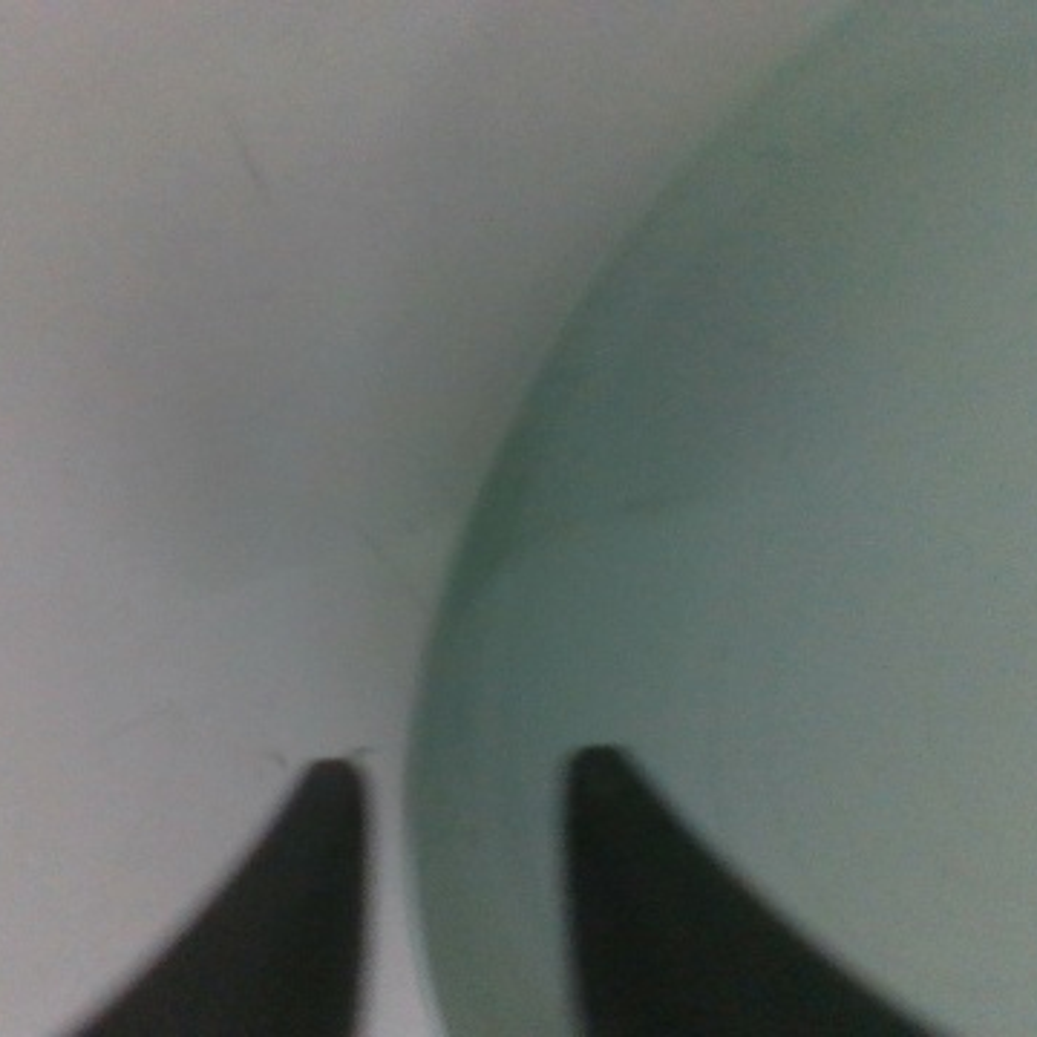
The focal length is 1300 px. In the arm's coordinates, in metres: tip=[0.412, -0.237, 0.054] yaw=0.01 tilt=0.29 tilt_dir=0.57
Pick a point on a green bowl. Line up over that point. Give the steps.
Green bowl: at (949, 494)
Going straight down, the gripper lands at: (401, 709)
Offset right in the image: about 0.071 m
Offset up in the image: about 0.018 m
Image right, in the arm's axes = (cos(yaw), sin(yaw)) = (cos(0.01), sin(0.01)) = (1.000, 0.010)
Image up, in the arm's axes = (-sin(yaw), cos(yaw)) = (-0.010, 1.000)
Move = offset right * image right + offset up * image up = 0.071 * (1.000, 0.010) + 0.018 * (-0.010, 1.000) = (0.071, 0.019) m
New position = tip + move = (0.412, -0.237) + (0.071, 0.019) = (0.483, -0.218) m
Length of the move = sqrt(0.071^2 + 0.019^2) = 0.073 m
Lined up before moving (within 0.02 m)? 0.073 >= 0.02, so no
